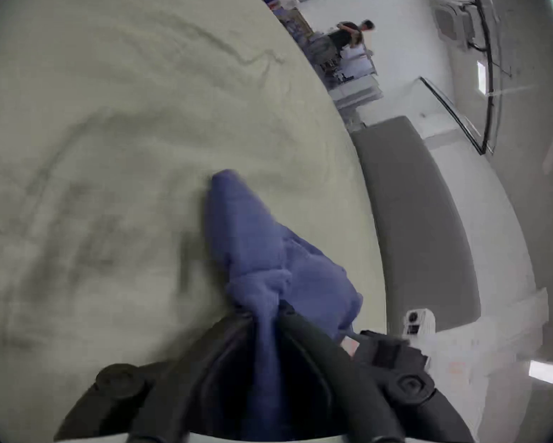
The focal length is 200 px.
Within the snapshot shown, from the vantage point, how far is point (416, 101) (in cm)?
611.1

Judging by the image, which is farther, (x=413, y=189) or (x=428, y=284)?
(x=413, y=189)

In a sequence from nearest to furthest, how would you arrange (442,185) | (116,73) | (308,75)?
(116,73) < (308,75) < (442,185)

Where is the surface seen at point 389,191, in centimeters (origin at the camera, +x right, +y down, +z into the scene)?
(68.0, -17.4, 108.2)

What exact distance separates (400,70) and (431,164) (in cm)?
765.4

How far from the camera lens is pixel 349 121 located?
6281mm

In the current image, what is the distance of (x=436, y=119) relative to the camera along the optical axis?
606.6 cm

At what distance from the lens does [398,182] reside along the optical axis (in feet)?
3.49

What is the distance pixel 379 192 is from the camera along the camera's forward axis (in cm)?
112.4

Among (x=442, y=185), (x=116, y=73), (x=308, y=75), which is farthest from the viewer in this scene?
(x=442, y=185)

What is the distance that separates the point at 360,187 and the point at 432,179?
498 millimetres

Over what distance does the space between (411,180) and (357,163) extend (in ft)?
1.15

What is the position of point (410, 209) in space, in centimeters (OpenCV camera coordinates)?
(74.0, -6.0, 96.2)

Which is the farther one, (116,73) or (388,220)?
(388,220)

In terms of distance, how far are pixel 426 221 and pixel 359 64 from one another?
804.2 centimetres

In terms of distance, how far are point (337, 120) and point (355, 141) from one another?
1.782 feet

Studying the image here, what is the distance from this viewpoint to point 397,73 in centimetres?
528.7

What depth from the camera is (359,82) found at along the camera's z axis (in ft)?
18.21

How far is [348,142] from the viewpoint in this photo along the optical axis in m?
1.07

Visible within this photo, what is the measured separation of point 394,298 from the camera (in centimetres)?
83.8

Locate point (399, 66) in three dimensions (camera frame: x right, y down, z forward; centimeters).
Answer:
(458.3, -560.1, 502.3)

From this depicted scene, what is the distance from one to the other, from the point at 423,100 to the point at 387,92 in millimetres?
1844

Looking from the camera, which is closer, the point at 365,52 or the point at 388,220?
the point at 388,220
